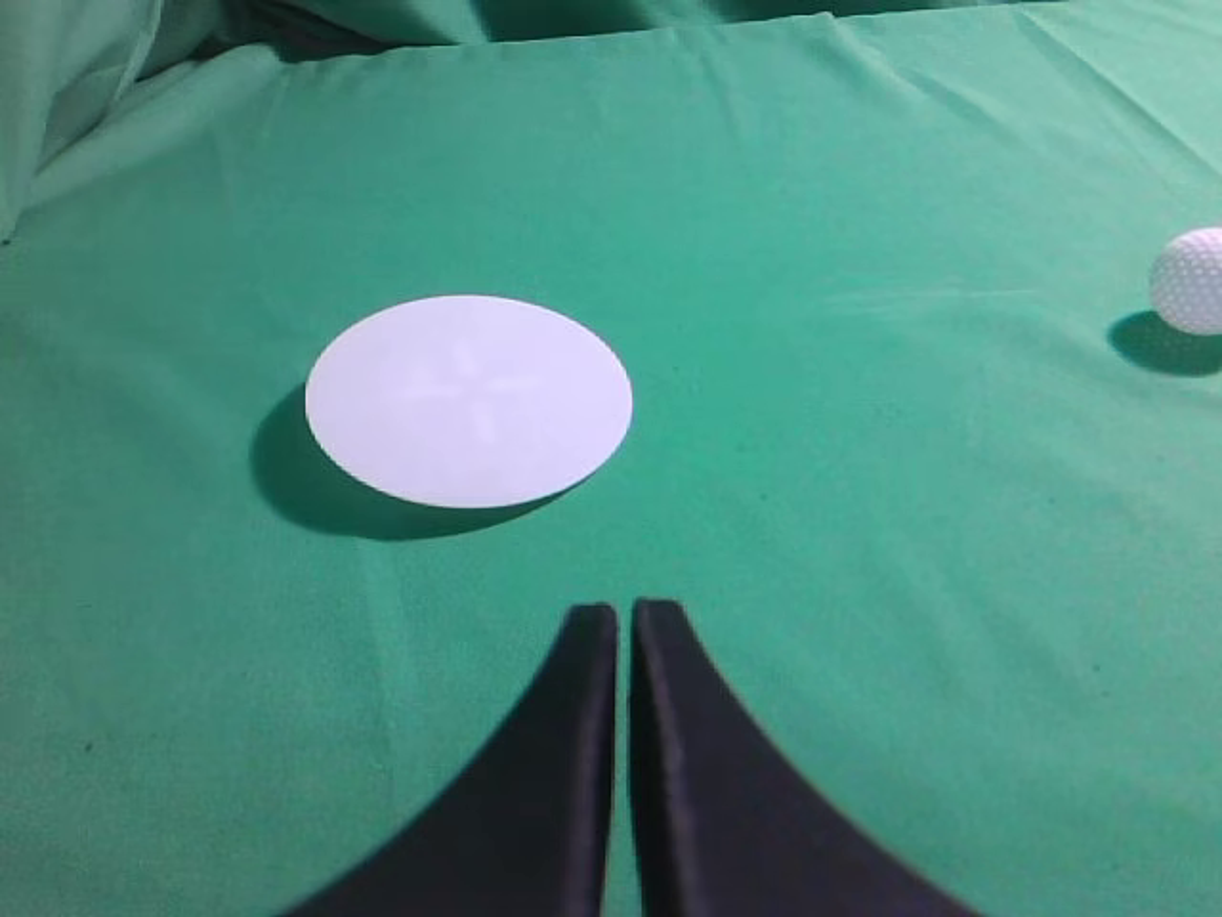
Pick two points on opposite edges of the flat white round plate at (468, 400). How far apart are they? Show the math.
True size ~ 11.7 cm
Edges: (306, 401), (632, 401)
Apparent size = 632 - 306 = 326 px
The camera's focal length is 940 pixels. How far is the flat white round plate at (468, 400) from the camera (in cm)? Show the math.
Distance from the camera = focal length * true size / apparent size = 940 * 11.7 / 326 = 33.7 cm
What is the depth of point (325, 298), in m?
0.411
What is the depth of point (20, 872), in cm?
22.6
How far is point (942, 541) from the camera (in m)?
0.292
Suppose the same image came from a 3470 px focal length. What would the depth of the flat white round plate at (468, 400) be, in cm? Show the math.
Distance from the camera = focal length * true size / apparent size = 3470 * 11.7 / 326 = 124.5 cm
